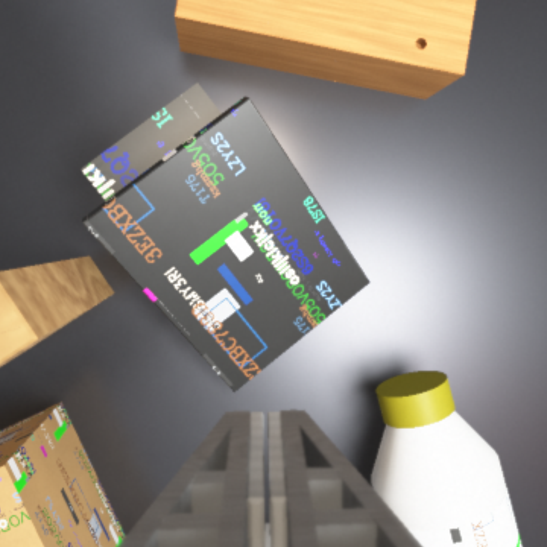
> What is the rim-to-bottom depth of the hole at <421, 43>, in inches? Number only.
0.2
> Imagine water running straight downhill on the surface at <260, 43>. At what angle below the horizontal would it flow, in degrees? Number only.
90
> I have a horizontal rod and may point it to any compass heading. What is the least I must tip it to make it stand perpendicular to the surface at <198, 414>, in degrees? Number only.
90
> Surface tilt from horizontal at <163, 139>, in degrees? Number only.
0
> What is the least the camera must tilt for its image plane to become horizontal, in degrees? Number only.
7
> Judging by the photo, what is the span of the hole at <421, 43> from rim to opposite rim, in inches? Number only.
0.2
